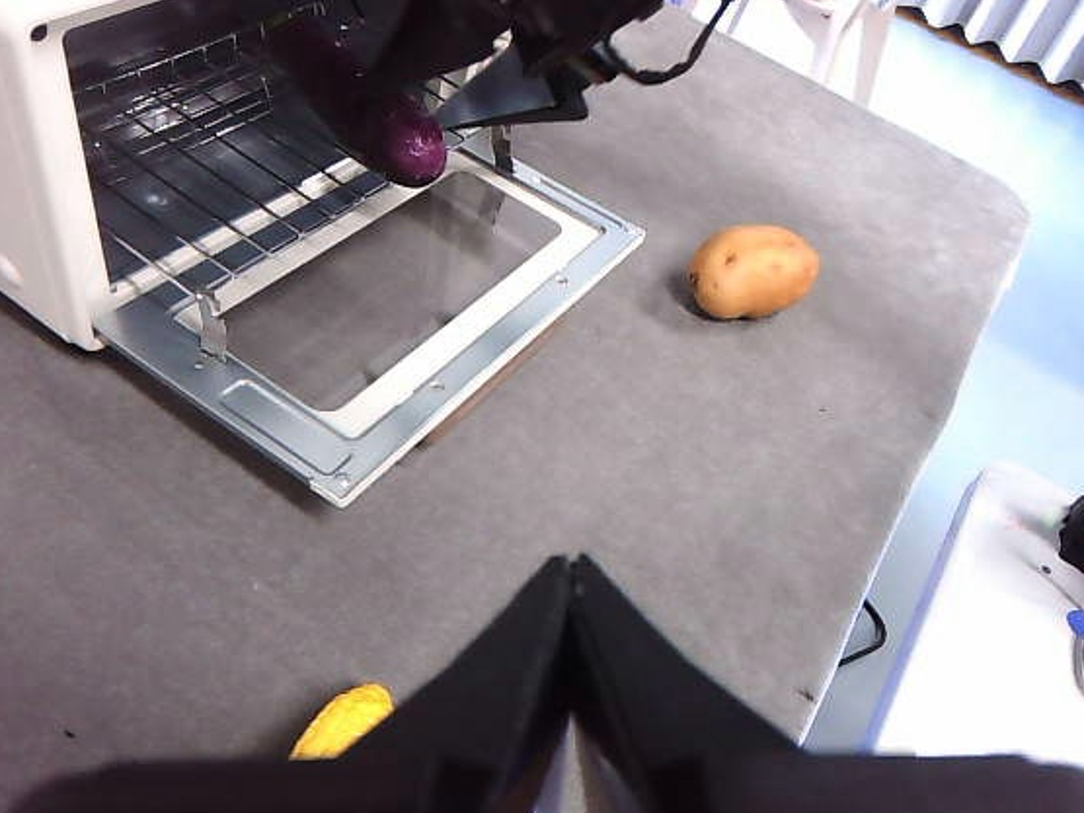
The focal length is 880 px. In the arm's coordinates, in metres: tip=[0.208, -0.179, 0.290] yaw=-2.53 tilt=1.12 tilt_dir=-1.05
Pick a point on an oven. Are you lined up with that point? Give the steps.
Oven: pixel (10, 153)
Going straight down, the gripper lands: below the picture
Gap right in the picture ≈ -0.210 m
Gap up in the picture ≈ 0.263 m
Picture right, in the arm's axes = (cos(yaw), sin(yaw)) = (cos(-2.53), sin(-2.53)) = (-0.819, -0.574)
Picture up, in the arm's axes = (-sin(yaw), cos(yaw)) = (0.574, -0.819)
Move = gap right × picture right + gap up × picture up = -0.210 × (-0.819, -0.574) + 0.263 × (0.574, -0.819) = (0.323, -0.095) m
New position = tip + move = (0.208, -0.179) + (0.323, -0.095) = (0.531, -0.274) m
Distance to move = √(0.323² + (-0.095)²) = 0.337 m
Lined up (within 0.02 m)? 0.337 ≥ 0.02, so no
